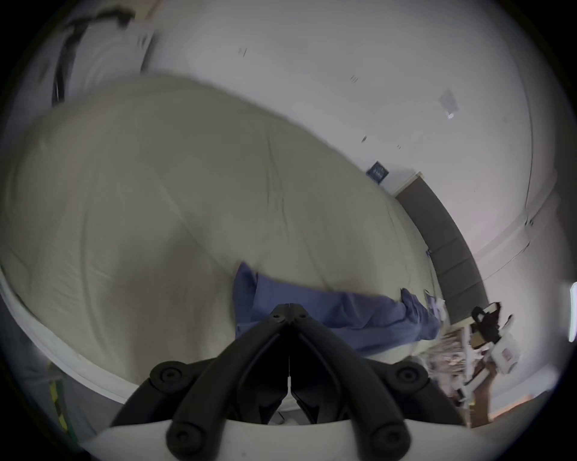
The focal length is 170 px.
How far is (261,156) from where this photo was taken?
0.30 m

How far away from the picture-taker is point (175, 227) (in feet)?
0.52

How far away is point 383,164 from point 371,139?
0.28 metres

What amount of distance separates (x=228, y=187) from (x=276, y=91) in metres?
0.67

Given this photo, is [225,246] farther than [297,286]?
No

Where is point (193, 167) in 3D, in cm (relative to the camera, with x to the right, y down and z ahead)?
(-12.9, -8.8, 20.0)

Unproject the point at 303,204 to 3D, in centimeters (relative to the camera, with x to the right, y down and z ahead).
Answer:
(2.9, -5.0, 32.2)

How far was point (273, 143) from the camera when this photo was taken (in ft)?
1.17

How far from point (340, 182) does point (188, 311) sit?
0.51m

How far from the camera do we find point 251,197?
24.6 cm

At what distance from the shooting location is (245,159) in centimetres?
27.1

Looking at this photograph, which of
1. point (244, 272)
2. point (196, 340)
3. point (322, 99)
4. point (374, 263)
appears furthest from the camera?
point (322, 99)

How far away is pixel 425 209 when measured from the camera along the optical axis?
982mm

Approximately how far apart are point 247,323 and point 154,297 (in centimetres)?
9.8

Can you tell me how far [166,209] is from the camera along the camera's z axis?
0.516 ft

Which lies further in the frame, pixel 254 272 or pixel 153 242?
pixel 254 272

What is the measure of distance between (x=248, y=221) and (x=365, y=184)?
0.68 meters

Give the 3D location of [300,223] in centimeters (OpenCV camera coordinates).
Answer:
(2.0, -1.3, 29.2)

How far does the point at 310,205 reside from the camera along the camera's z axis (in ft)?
1.10

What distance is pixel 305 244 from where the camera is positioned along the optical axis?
0.28 meters

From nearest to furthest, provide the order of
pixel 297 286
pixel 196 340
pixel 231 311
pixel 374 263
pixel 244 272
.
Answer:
pixel 196 340 < pixel 231 311 < pixel 244 272 < pixel 297 286 < pixel 374 263

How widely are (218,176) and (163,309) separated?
18.2cm

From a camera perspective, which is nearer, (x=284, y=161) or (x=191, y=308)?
(x=191, y=308)
